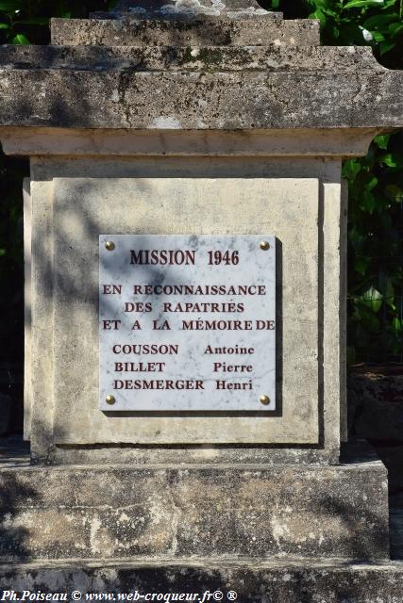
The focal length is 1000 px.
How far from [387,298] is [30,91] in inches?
100

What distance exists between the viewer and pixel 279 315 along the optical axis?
3.56 metres

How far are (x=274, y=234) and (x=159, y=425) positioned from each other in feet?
2.60

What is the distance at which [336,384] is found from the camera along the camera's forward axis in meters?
3.58

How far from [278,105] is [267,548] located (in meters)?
1.53

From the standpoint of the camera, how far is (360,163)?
5.04 m

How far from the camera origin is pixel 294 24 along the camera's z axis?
3.61 meters

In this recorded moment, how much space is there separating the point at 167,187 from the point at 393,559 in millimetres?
1533

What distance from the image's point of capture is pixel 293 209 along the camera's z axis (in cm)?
354

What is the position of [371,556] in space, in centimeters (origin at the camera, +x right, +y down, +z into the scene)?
(59, 88, 346)

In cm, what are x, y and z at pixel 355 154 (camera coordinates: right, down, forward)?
(54, -52, 352)

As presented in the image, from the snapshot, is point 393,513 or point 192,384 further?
point 393,513

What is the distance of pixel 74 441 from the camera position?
11.7 feet

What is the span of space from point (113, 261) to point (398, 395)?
7.03 feet

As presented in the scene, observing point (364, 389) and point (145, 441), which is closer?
point (145, 441)

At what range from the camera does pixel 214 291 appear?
3523 millimetres

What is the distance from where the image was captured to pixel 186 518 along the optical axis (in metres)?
3.47

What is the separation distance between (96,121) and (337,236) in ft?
3.07

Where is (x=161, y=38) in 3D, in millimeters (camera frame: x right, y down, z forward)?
(-144, -956, 3627)

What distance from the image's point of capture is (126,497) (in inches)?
137

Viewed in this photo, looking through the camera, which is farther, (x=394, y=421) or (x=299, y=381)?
(x=394, y=421)
